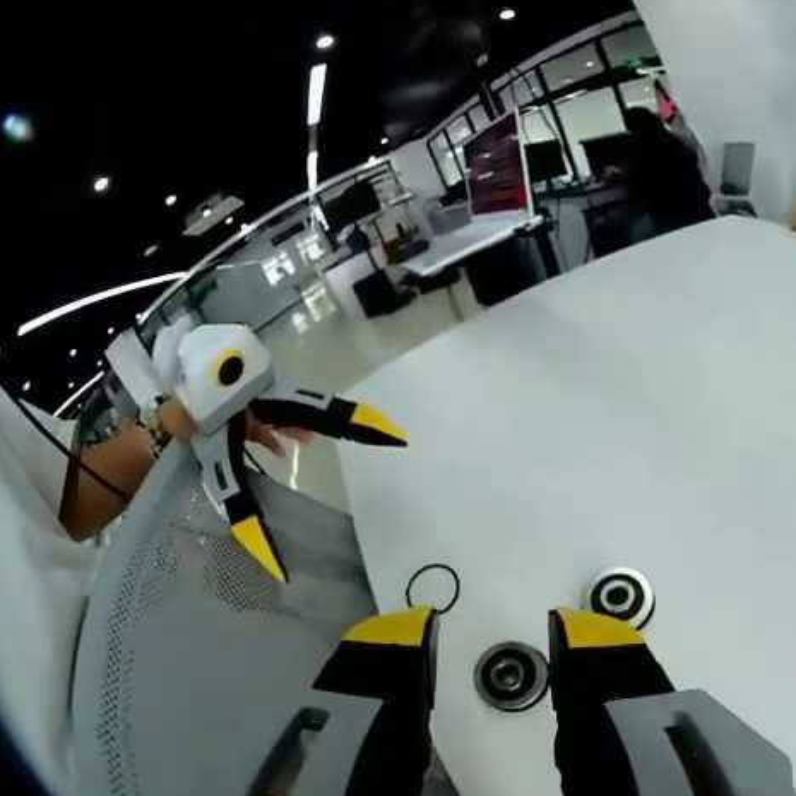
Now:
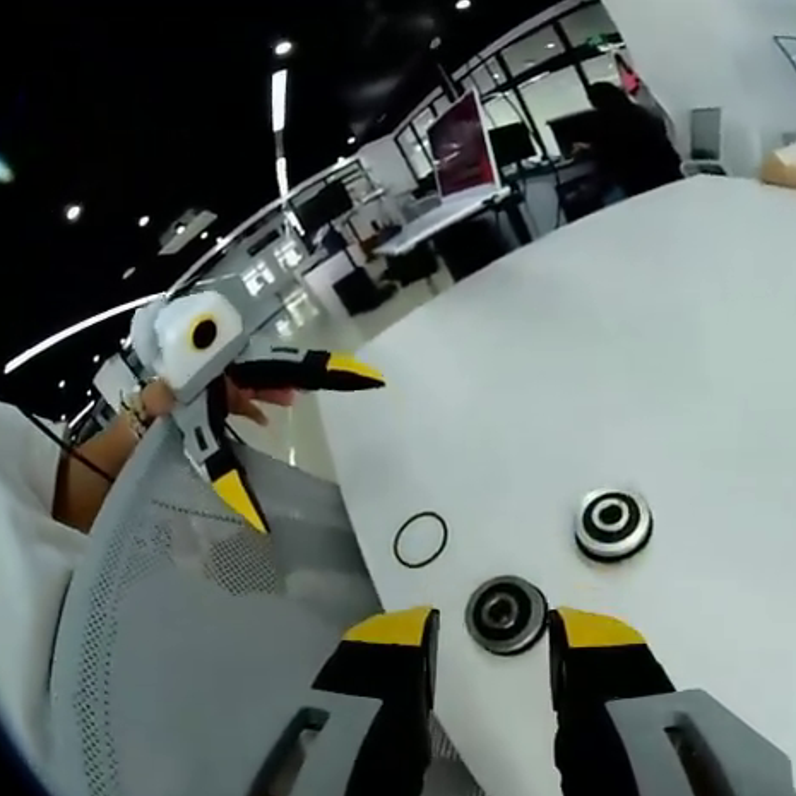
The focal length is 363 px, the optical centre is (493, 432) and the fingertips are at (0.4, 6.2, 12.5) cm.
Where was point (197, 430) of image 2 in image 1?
[217, 465]
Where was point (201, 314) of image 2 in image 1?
[228, 349]
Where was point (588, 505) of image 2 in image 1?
[596, 585]
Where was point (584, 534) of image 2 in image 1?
[591, 610]
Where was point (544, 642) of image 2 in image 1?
[547, 699]
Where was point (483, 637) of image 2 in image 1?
[490, 696]
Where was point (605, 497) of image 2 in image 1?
[613, 578]
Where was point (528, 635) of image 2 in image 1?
[532, 697]
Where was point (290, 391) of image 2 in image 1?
[311, 432]
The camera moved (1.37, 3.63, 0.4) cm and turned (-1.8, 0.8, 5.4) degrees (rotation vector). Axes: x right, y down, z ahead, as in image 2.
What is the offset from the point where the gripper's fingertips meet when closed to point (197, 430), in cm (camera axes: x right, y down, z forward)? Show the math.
In image 1: (217, 465)
Lens distortion: too large to triangulate
Depth by eye ≈ 19.5 cm
Right of the camera ≈ -21.1 cm
Down from the camera ≈ -0.2 cm
Offset = (right, down, depth) - fingertips = (-21.1, -0.2, 19.5) - (0.4, 6.2, 12.5) = (-21.5, -6.4, 7.0) cm
Between the fingers? no
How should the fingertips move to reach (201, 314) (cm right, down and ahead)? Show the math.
In image 1: (228, 349)
Lens distortion: too large to triangulate
Depth by eye ≈ 18.2 cm
Right of the camera ≈ -20.5 cm
Down from the camera ≈ -8.3 cm
Offset = (right, down, depth) - fingertips = (-20.5, -8.3, 18.2) - (0.4, 6.2, 12.5) = (-20.9, -14.5, 5.7) cm
Between the fingers? no
